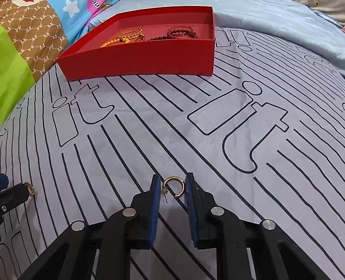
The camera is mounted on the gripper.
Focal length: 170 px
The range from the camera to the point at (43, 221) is 0.11 meters.
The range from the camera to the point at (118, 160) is 0.14 meters.
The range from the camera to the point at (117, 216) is 0.07 meters.
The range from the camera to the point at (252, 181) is 0.12 meters.
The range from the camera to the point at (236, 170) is 0.13 meters.
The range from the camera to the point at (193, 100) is 0.17 meters.
